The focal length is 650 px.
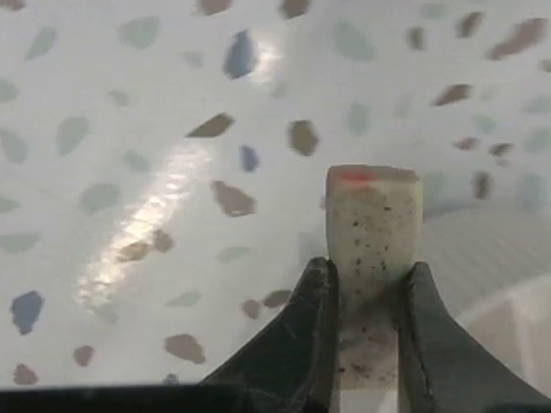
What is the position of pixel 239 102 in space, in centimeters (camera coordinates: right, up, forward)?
(-1.4, 4.2, 26.5)

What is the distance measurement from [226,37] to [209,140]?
4.2cm

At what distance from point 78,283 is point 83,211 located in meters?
0.031

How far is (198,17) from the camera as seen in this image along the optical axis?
25.2 centimetres

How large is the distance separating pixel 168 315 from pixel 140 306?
0.040 ft

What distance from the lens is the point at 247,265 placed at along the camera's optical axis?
289 millimetres

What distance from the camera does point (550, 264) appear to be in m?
0.212

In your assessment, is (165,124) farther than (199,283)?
No

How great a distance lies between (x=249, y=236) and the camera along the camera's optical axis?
0.933ft

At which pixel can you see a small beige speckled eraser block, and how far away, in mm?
[372,218], 130 mm

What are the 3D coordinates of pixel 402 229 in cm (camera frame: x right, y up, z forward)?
(2.6, -0.5, 13.1)

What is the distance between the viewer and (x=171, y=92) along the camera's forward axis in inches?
10.20

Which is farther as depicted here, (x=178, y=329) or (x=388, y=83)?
(x=178, y=329)

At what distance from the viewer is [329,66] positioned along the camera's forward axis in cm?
26.6

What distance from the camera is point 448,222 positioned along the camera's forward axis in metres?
0.260

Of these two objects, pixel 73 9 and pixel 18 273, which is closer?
pixel 73 9

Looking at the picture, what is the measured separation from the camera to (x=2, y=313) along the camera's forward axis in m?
0.277

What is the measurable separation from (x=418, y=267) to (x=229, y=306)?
17.0 centimetres
